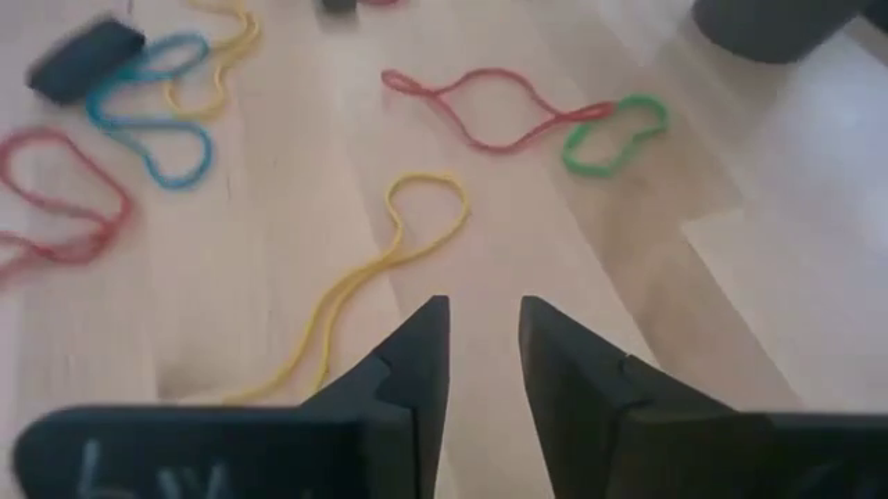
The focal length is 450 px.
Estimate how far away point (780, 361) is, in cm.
18.8
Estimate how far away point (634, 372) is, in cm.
6.9
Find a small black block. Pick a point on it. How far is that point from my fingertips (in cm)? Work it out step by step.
Where the fingertips would meet: pixel (487, 325), depth ≈ 10.9 cm
Small black block: pixel (81, 61), depth ≈ 22.7 cm
Forward = object depth − fingertip depth = 22.7 − 10.9 = 11.8 cm
Right of the fingertips ≈ -19.5 cm
Down from the fingertips ≈ -11.4 cm
Total distance = √(forward² + right² + down²) = √(11.8² + (-19.5)² + (-11.4)²) = 25.5 cm
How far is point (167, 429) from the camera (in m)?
0.033
